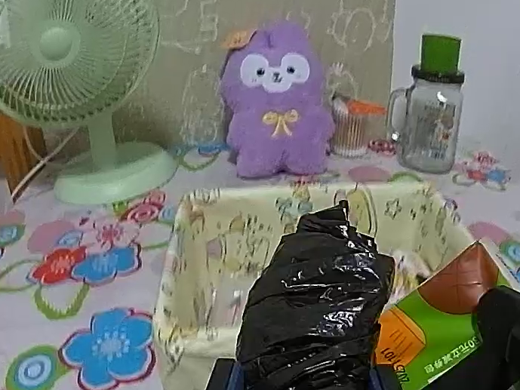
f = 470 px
**Question:** After turning this image a quarter turn counterclockwise, is the purple plush above or below the green desk fan?
**Answer:** above

**Question:** When passing the green lid over to the purple plush, does the object travel leftward in the photo?
**Answer:** yes

**Question:** In this frame rotated by 180 degrees, is the green desk fan to the right or left of the green lid?
**Answer:** right

**Question:** Moving straight from the camera at a steady speed, which of the purple plush or the green desk fan would be reached later?
**Answer:** the purple plush

